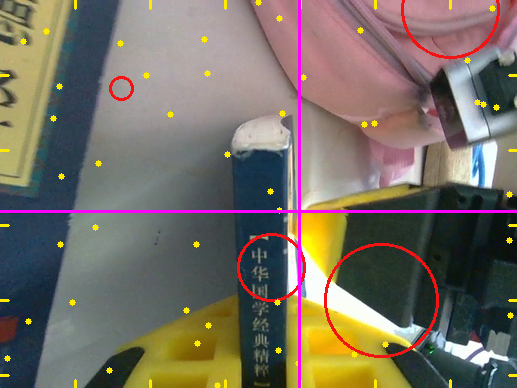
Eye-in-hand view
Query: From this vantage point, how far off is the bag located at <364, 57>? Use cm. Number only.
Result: 15.3
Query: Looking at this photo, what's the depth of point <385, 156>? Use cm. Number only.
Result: 25.5
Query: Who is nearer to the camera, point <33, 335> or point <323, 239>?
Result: point <33, 335>
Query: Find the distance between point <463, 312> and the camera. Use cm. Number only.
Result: 13.1
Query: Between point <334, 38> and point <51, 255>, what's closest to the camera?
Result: point <51, 255>
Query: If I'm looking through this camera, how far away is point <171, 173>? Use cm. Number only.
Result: 13.6
